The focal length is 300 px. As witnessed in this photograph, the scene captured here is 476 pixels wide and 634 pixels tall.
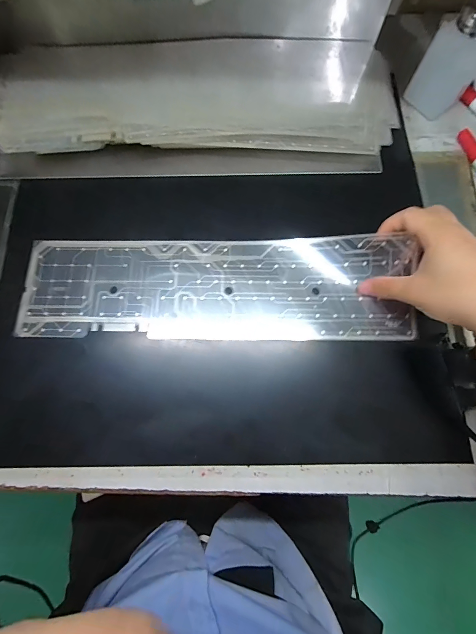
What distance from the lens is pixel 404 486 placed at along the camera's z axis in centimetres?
27.5

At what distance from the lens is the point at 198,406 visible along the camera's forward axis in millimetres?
298

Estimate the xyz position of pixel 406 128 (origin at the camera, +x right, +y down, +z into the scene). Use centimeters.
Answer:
(21.4, -24.1, 38.3)

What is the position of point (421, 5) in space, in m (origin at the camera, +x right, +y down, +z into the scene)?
(0.278, -0.472, 0.456)

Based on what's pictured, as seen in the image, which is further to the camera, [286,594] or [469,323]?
[286,594]

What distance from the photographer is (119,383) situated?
0.307 metres

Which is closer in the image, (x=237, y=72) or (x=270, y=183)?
(x=270, y=183)

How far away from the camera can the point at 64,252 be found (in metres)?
0.342

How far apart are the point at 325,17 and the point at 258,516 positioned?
0.649 metres

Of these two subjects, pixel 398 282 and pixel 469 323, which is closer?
pixel 469 323

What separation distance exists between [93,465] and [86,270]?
0.660ft

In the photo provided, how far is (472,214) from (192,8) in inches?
15.94

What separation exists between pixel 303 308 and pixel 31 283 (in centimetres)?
29.7

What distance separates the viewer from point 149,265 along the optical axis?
33.5cm

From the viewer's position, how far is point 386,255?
0.312m

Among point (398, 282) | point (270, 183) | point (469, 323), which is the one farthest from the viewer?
point (270, 183)

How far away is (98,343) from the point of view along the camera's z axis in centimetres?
31.4

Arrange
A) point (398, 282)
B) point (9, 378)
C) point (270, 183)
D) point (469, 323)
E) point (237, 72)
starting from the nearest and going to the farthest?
point (469, 323) → point (398, 282) → point (9, 378) → point (270, 183) → point (237, 72)

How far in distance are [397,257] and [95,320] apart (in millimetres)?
321

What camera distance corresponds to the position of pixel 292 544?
421mm

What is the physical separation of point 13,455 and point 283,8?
556 mm

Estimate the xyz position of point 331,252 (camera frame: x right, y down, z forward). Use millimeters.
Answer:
(101, -70, 328)

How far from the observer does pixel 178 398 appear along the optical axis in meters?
0.302
